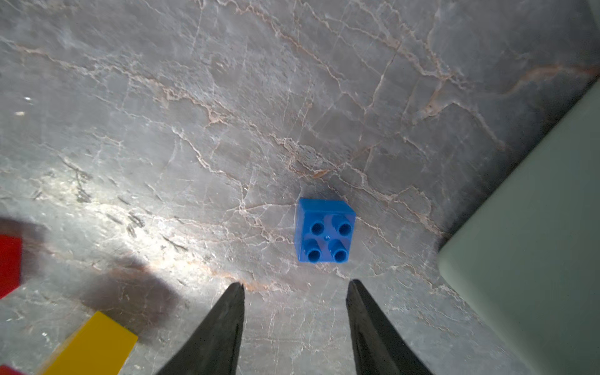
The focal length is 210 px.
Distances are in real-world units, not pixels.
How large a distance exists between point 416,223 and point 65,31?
0.229 metres

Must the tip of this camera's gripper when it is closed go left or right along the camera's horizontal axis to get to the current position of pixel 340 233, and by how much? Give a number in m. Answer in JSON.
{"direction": "right", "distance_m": 0.026}

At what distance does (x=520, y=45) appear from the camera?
136mm

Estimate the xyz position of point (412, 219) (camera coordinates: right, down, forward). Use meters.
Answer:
(0.086, 0.026, 0.156)

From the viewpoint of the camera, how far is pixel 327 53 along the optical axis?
0.119 m

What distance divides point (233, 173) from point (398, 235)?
0.126 meters

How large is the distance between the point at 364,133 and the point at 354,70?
0.116 feet

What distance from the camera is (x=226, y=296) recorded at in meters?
0.083

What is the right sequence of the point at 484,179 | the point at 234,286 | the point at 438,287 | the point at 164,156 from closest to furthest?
the point at 234,286 < the point at 164,156 < the point at 484,179 < the point at 438,287

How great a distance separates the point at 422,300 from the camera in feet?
0.584

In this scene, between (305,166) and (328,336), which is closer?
(305,166)

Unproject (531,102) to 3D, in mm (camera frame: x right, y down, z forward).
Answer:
(165, -51, 147)

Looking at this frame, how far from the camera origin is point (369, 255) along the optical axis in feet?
0.517

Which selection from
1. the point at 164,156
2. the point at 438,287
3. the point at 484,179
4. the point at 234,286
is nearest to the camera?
the point at 234,286

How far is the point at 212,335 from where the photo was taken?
68 millimetres

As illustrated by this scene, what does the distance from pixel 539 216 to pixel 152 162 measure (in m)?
0.220

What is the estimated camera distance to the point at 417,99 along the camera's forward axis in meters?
0.134

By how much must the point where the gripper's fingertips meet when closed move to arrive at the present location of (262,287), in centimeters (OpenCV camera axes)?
(-2.5, 2.0, 5.5)

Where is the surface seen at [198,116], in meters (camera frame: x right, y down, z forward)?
(-0.054, -0.034, 0.117)

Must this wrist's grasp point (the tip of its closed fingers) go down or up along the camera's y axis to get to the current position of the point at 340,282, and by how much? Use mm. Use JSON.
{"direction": "down", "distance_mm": 21}

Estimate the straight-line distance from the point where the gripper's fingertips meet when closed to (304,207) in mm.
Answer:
47

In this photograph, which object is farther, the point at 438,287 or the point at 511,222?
the point at 438,287

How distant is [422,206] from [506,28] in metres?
0.116

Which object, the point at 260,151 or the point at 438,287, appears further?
the point at 438,287

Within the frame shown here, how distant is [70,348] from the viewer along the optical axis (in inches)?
4.57

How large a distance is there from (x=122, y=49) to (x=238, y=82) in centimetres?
5.7

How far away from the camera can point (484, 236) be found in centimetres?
13.7
